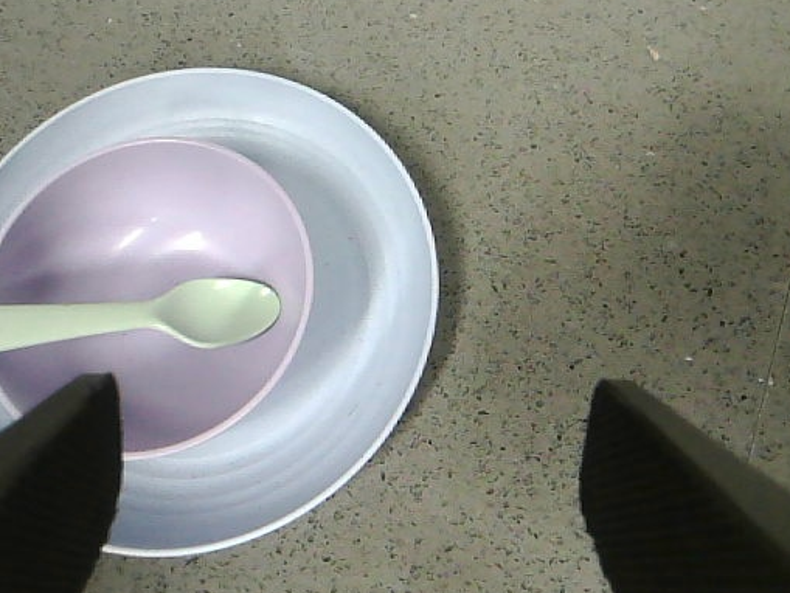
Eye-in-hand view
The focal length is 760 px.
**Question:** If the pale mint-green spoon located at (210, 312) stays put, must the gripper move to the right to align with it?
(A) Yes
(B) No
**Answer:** (B) No

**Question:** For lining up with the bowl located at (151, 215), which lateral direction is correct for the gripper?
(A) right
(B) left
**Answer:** (B) left

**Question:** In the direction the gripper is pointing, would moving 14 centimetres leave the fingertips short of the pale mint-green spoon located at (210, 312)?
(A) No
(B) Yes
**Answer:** (B) Yes

